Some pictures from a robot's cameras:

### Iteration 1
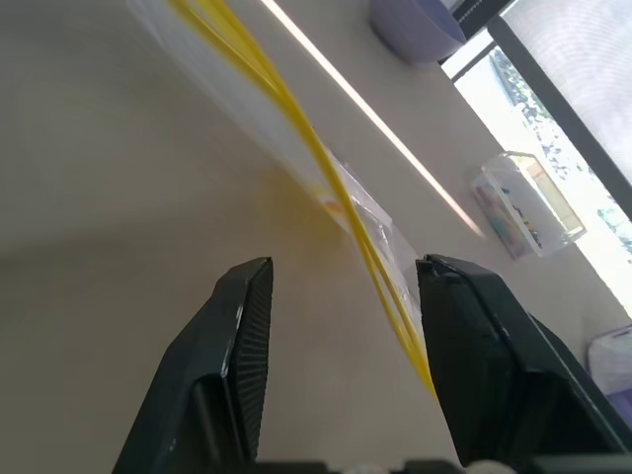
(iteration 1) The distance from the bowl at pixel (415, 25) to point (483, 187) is 18.4 cm.

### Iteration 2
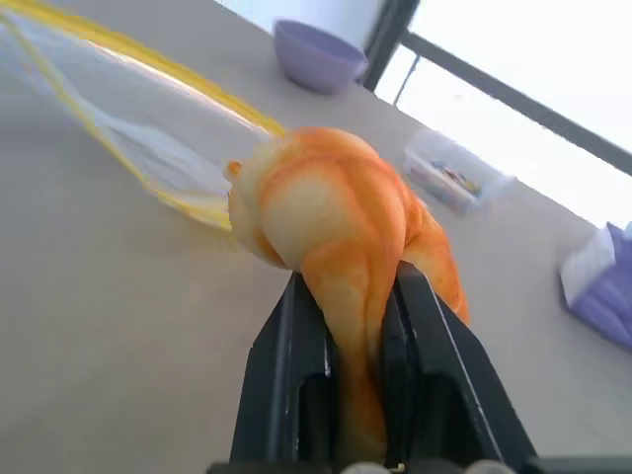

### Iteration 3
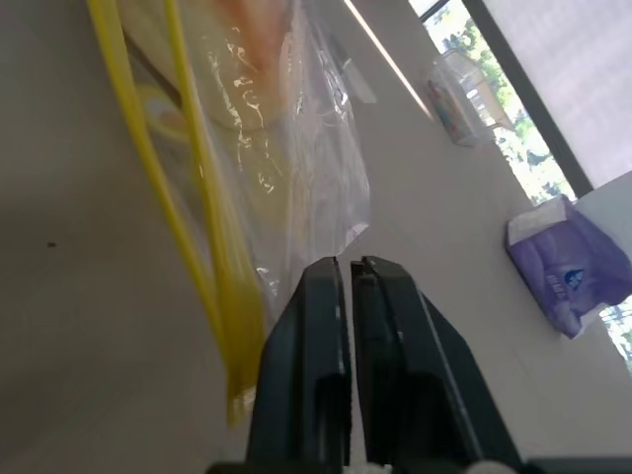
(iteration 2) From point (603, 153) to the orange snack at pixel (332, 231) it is 77.0 cm.

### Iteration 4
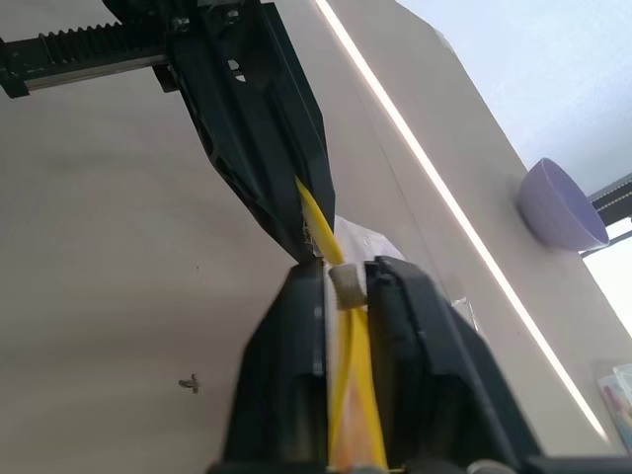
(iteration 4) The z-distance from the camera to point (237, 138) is 11.3 cm.
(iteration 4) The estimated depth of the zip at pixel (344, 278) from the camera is 9.1 cm.
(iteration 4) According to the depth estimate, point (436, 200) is 37.9 cm from the camera.
